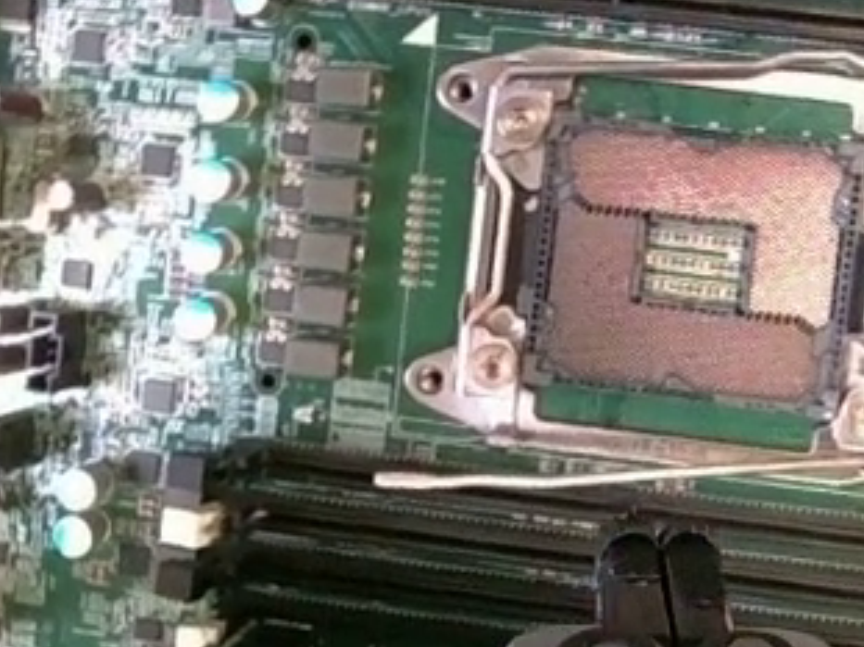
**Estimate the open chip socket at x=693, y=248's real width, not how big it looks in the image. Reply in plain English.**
Around 5.8 centimeters across.

